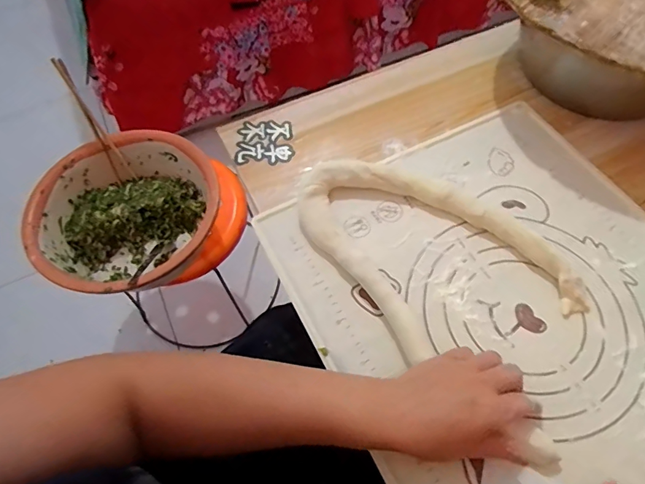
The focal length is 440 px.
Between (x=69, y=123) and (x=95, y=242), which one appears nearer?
(x=95, y=242)

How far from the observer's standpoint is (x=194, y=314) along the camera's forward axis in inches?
39.95

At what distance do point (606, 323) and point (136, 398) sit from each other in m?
0.435

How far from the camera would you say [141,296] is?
1.053 m

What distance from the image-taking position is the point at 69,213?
0.730 metres

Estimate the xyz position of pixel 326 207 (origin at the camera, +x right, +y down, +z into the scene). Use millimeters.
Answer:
(5, -40, 501)

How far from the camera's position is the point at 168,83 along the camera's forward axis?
1091 millimetres

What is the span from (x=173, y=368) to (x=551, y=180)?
0.466 m

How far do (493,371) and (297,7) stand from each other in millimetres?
1010

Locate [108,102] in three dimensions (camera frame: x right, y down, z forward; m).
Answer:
(-0.534, -0.347, 1.088)

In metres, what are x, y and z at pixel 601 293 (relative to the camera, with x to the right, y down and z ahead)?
(0.290, 0.054, 0.451)

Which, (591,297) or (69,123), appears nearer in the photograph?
(591,297)

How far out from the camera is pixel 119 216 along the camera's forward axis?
28.33 inches

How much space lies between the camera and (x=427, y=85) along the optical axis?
612 mm

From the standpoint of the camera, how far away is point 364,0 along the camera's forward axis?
3.764ft

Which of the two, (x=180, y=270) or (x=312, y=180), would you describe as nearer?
(x=312, y=180)

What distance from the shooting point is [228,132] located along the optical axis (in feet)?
1.904

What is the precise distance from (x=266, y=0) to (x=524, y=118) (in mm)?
732

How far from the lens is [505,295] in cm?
45.4

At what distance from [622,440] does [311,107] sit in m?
0.504

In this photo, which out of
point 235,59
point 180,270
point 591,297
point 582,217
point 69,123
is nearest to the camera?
point 591,297

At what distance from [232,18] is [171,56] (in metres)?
0.169

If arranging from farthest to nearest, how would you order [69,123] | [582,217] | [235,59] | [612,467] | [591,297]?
[69,123], [235,59], [582,217], [591,297], [612,467]
